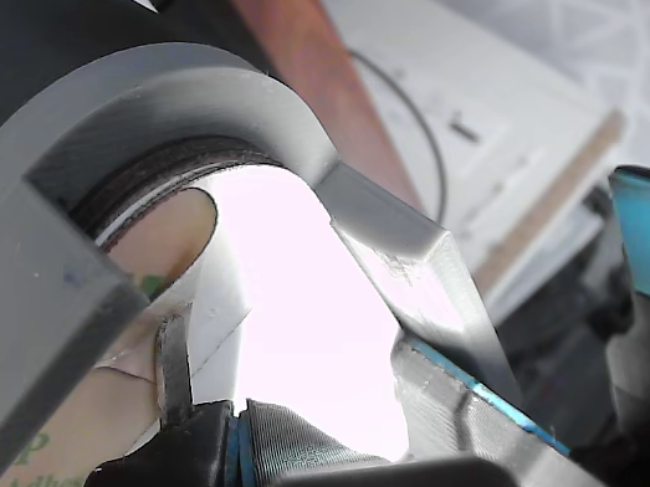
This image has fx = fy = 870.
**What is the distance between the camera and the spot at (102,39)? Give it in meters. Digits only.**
0.105

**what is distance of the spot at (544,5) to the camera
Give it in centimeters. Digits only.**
202.1

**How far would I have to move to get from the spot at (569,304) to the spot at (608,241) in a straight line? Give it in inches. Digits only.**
7.7

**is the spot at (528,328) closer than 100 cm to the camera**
no

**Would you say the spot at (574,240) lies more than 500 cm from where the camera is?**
no

